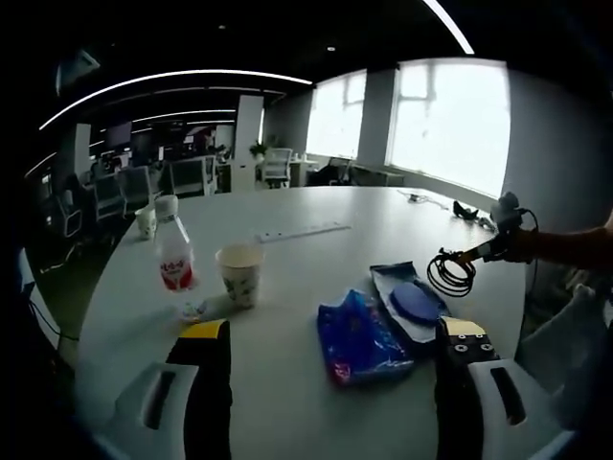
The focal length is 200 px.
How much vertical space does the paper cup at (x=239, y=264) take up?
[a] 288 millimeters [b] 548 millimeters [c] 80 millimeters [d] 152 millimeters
[c]
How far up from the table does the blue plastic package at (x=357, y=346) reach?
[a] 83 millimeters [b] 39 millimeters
[b]
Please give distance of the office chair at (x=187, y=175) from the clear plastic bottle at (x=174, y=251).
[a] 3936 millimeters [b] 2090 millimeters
[b]
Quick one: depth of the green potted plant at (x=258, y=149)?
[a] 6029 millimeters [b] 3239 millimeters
[b]
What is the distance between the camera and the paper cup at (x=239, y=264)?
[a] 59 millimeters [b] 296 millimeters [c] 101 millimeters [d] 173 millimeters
[b]
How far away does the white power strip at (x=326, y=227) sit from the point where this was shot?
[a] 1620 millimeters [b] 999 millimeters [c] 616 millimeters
[c]
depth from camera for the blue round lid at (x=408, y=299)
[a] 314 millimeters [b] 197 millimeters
[a]
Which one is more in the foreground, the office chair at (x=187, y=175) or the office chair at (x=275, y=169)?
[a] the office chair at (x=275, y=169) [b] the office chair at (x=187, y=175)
[b]
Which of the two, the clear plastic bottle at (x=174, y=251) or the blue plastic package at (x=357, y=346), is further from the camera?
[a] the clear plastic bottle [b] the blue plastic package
[b]
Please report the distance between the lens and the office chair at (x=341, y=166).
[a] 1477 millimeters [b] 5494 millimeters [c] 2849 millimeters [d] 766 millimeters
[c]
